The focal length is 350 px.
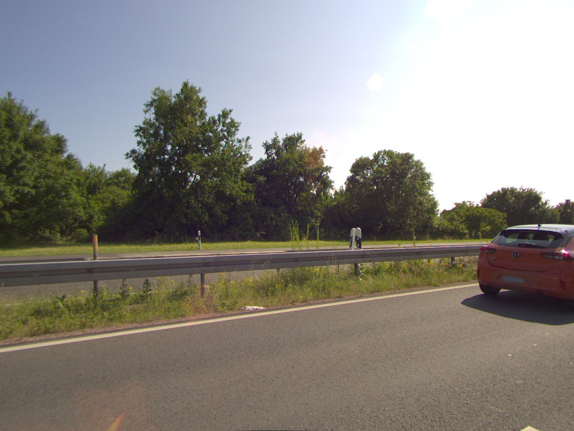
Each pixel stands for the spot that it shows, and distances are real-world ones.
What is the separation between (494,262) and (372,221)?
1311 inches

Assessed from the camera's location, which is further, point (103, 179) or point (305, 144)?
point (103, 179)

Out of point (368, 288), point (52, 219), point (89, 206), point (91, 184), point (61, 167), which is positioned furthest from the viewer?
point (91, 184)

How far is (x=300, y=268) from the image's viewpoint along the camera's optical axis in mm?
8814

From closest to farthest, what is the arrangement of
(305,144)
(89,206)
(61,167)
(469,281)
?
(469,281) < (61,167) < (89,206) < (305,144)

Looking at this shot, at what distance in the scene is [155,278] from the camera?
697 cm

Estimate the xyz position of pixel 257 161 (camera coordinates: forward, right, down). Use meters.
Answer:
(37.30, -3.15, -5.49)

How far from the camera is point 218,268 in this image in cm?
663

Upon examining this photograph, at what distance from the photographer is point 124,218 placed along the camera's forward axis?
27.0m

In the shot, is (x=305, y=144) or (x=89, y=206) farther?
(x=305, y=144)

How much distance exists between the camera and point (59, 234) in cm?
2944

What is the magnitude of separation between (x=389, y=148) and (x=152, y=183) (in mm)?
25047

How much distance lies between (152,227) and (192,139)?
8996mm

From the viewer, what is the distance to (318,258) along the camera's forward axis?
7.93 metres

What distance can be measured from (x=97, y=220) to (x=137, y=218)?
6.62 metres

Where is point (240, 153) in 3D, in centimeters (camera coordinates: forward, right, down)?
(2774, -364, -466)

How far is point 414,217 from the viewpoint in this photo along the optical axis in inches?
1562

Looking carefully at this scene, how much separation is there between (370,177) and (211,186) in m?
16.7

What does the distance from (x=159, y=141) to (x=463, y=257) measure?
25.1m

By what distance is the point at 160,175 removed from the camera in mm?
26966

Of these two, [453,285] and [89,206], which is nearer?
[453,285]

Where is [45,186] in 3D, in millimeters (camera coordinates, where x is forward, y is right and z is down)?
(25041, -17477, -1992)

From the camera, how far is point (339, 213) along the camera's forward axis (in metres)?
39.9
